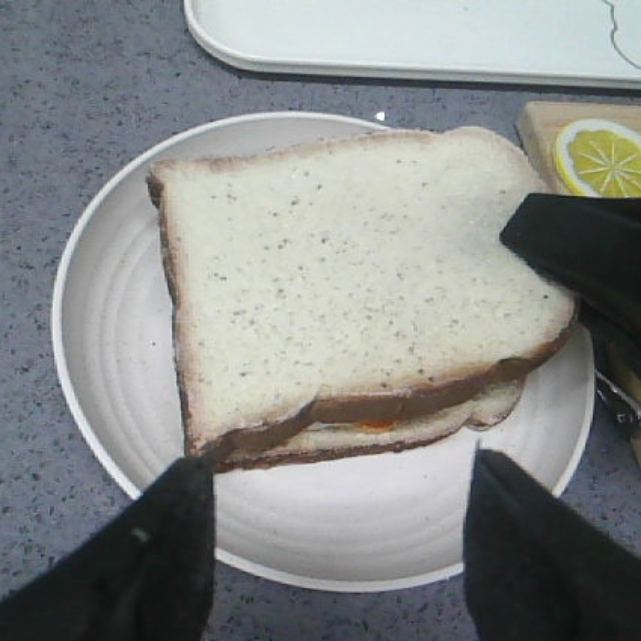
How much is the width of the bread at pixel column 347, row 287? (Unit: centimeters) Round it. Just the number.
12
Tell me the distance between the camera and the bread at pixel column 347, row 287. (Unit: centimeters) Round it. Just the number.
25
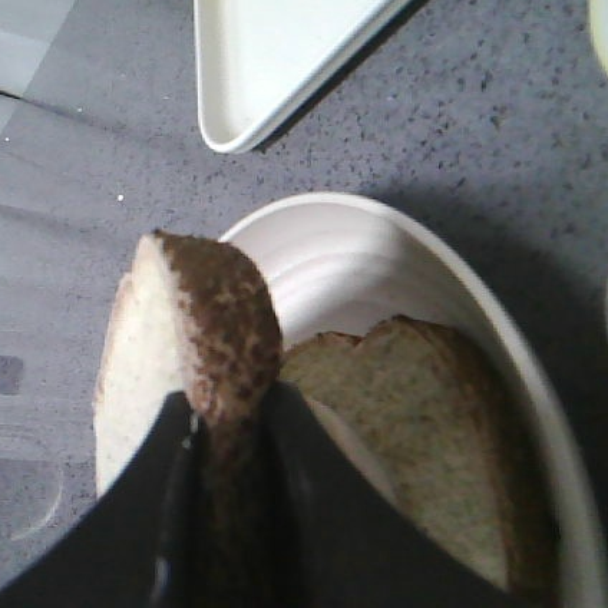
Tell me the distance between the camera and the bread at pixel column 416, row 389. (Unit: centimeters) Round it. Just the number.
16
